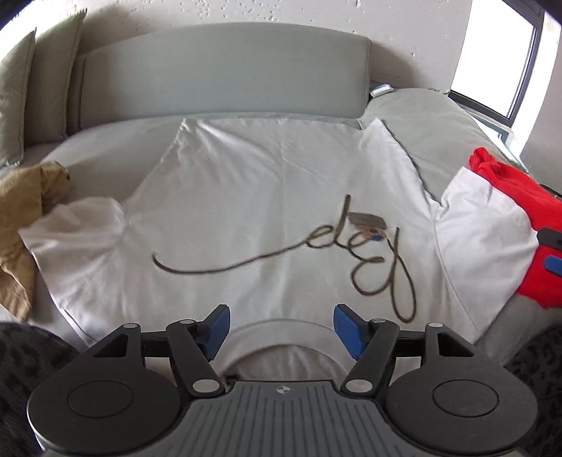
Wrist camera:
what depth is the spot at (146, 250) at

Maybe 0.236 metres.

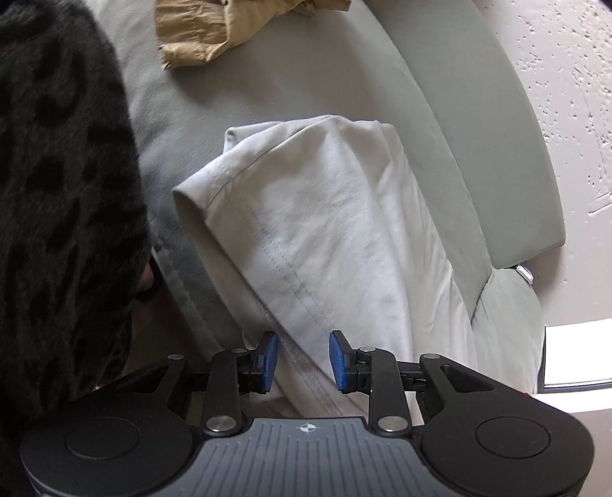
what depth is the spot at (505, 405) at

Maybe 0.055 metres.

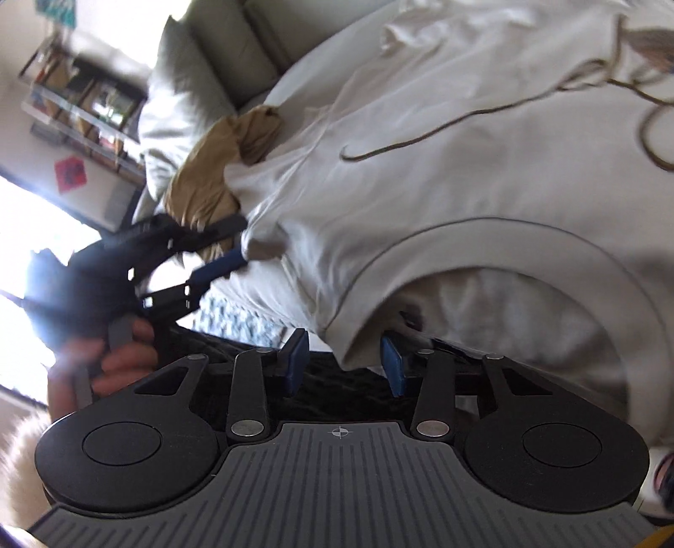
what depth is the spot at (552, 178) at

Maybe 0.105 metres.

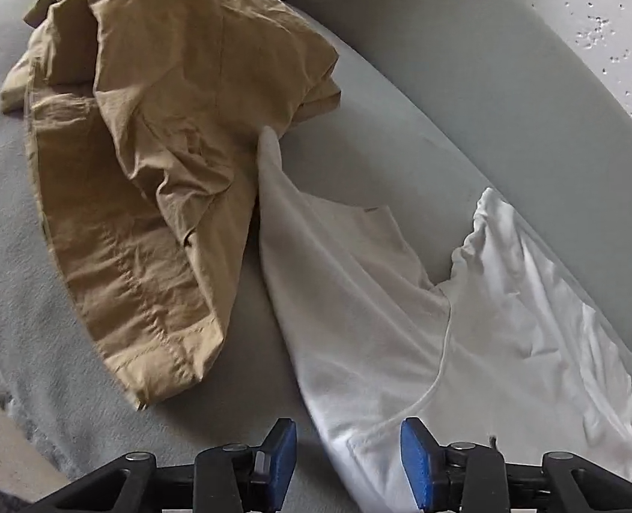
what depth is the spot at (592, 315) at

Maybe 0.504 metres.

